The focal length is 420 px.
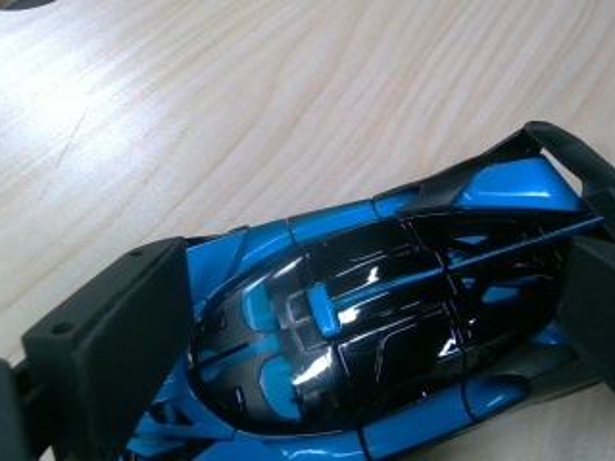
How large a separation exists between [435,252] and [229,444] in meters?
0.061

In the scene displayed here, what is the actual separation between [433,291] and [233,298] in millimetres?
47

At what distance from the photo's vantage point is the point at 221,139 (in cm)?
16.1

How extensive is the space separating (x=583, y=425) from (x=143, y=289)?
115mm

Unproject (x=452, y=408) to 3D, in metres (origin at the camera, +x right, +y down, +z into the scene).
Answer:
(0.031, 0.038, 0.087)

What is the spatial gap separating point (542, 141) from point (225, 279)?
94 millimetres

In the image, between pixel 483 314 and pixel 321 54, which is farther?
pixel 321 54

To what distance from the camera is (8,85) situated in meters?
0.178

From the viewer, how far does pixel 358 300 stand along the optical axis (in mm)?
89

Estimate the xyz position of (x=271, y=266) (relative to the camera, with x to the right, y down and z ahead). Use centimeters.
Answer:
(-0.9, 0.9, 10.5)

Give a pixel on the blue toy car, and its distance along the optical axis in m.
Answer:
[377, 315], 0.088 m

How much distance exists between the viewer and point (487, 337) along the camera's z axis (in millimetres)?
89

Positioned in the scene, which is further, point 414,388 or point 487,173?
point 487,173

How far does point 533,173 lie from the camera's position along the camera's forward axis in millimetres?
112

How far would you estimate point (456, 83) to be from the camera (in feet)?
0.577

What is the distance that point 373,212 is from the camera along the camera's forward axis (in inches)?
4.47

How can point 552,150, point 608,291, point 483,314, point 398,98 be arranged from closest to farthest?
1. point 608,291
2. point 483,314
3. point 552,150
4. point 398,98

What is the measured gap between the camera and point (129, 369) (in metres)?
0.068
